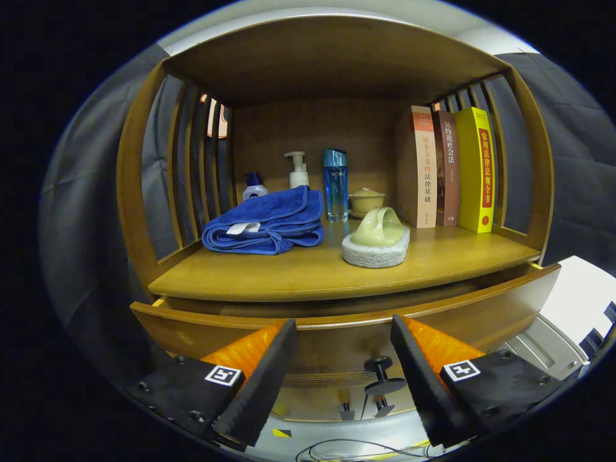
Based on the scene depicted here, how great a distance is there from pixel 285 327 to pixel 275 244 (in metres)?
0.168

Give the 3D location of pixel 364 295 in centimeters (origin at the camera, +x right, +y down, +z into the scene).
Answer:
(5.3, 7.0, 18.5)

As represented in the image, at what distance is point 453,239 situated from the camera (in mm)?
278

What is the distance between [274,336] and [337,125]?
53.2cm

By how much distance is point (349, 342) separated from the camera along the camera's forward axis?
133 mm

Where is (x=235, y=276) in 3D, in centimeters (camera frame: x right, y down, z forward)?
(-8.7, 6.0, 23.1)

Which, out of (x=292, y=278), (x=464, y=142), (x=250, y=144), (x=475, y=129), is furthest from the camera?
(x=250, y=144)

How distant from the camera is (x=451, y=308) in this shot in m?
0.123

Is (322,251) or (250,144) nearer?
(322,251)

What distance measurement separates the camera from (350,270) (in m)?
0.222

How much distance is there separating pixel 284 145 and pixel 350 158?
0.561 ft

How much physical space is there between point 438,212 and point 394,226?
170mm

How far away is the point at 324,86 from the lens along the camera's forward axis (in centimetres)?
38.2

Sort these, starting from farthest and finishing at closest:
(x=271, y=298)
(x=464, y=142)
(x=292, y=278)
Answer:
(x=464, y=142), (x=292, y=278), (x=271, y=298)

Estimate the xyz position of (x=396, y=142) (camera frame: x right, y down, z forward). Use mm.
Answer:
(211, -257, 444)

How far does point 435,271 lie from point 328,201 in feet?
1.084

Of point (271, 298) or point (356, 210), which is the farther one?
point (356, 210)

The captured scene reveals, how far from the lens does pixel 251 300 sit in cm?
19.4

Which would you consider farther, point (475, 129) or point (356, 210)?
point (356, 210)

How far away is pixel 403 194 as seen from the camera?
0.444m

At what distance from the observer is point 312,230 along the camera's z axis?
0.302m

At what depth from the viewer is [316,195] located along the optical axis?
385 millimetres

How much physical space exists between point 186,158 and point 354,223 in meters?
0.369
